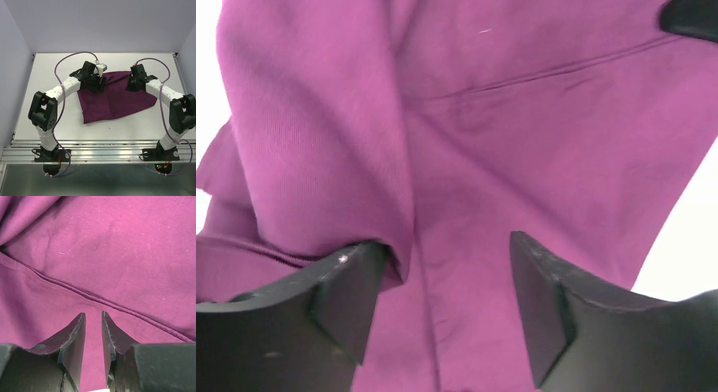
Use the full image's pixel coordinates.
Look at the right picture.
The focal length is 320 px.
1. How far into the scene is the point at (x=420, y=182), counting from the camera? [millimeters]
210
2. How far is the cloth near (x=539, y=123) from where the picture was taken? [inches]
9.5
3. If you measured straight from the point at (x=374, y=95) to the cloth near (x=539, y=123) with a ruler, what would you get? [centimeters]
12.7
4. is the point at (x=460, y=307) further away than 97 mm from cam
yes
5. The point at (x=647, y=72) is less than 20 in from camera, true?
yes
